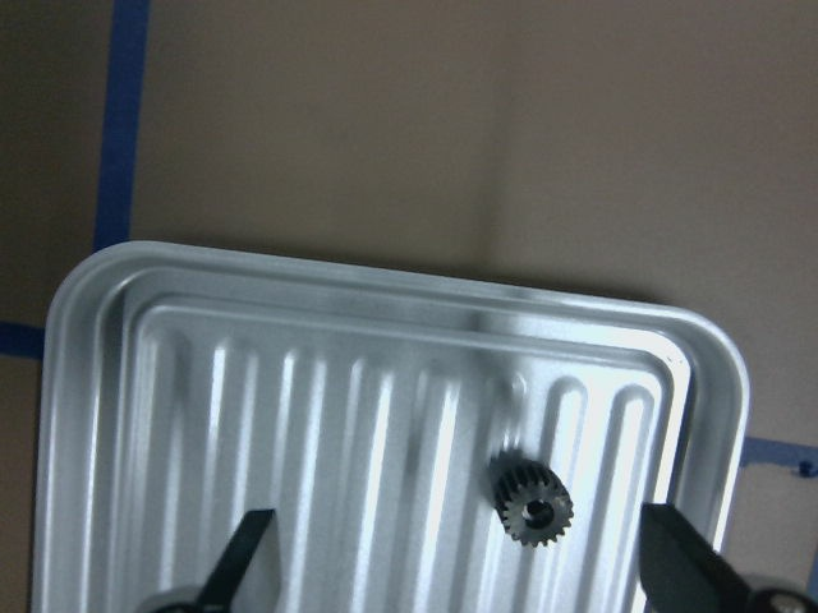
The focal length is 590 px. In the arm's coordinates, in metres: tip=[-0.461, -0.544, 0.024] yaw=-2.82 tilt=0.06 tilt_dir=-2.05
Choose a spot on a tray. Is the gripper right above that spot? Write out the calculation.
Tray: pixel (220, 383)
Spot straight below the gripper: (445, 484)
Error right in the image ≈ -0.068 m
Error up in the image ≈ 0.034 m
Image right, in the arm's axes = (cos(yaw), sin(yaw)) = (cos(-2.82), sin(-2.82)) = (-0.949, -0.316)
Image up, in the arm's axes = (-sin(yaw), cos(yaw)) = (0.316, -0.949)
Move = error right × image right + error up × image up = -0.068 × (-0.949, -0.316) + 0.034 × (0.316, -0.949) = (0.075, -0.011) m
Goal = tip + move = (-0.461, -0.544) + (0.075, -0.011) = (-0.386, -0.555) m
Distance to move = √(0.075² + (-0.011)²) = 0.076 m
Lined up (within 0.02 m)? 0.076 ≥ 0.02, so no
